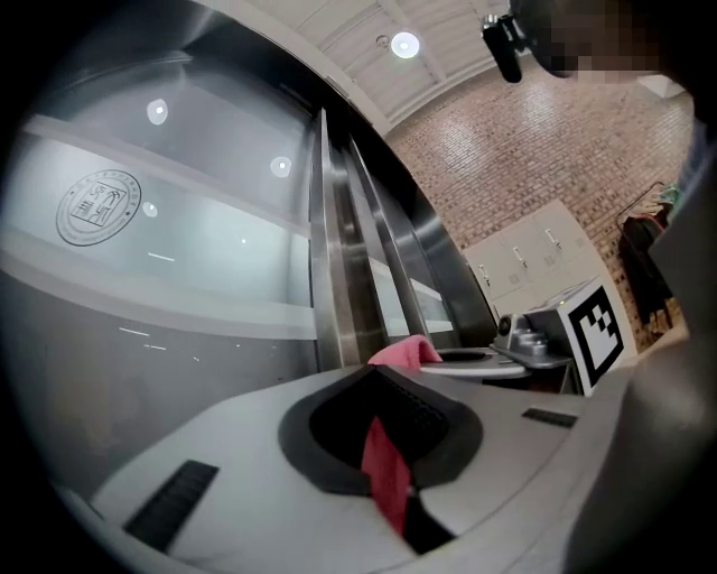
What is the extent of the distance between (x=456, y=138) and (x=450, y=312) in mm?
2507

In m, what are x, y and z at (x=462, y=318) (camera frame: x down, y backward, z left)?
(0.215, -0.976, -0.614)

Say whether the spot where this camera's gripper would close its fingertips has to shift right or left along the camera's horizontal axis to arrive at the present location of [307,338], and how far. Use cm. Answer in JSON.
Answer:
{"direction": "left", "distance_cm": 9.1}

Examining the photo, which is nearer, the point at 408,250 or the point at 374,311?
the point at 374,311

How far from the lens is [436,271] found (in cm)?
113.3

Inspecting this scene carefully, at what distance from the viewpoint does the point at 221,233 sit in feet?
0.617

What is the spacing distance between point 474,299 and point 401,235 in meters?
0.609

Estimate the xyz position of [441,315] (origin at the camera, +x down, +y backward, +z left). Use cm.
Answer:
(17.1, -88.8, -42.8)

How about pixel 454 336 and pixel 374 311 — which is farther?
pixel 454 336

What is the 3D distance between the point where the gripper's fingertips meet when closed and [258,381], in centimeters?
15.0

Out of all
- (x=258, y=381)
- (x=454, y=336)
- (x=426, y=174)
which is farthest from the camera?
(x=426, y=174)

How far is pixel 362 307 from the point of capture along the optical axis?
35.4 centimetres

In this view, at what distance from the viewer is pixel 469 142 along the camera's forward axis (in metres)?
1.638

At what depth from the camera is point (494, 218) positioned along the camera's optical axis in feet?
4.603

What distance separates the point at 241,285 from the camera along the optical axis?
0.189 m

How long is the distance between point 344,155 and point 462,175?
5.646ft

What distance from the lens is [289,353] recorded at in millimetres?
201

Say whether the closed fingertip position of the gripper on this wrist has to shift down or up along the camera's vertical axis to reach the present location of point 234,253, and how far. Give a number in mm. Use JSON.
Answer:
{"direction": "up", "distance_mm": 96}

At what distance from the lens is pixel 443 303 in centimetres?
101.4

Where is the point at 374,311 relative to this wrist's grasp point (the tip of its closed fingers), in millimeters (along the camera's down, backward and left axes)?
(6, -274, -14)

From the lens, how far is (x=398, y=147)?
2.542 meters

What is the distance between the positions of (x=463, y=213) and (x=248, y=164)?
1.990 metres

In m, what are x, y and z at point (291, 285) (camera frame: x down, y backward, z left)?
(0.000, -0.249, 0.114)

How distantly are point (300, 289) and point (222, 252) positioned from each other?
0.125 metres

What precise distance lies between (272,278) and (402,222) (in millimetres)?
1103

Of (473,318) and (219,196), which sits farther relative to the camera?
(473,318)

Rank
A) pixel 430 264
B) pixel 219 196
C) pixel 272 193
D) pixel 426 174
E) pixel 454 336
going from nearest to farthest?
pixel 219 196 → pixel 272 193 → pixel 454 336 → pixel 430 264 → pixel 426 174
